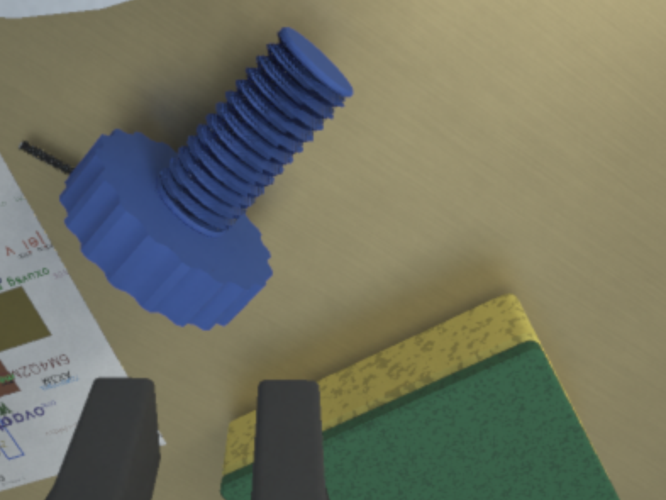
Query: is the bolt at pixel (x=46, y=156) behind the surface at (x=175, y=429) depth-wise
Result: No.
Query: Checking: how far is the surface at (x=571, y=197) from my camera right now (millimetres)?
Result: 194mm.
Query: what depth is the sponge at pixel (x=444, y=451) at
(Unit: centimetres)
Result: 19.2cm.
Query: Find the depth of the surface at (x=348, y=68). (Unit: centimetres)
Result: 17.8cm.
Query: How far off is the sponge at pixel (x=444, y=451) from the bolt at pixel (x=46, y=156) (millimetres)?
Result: 122mm.
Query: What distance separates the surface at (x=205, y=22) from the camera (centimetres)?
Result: 17.2cm.
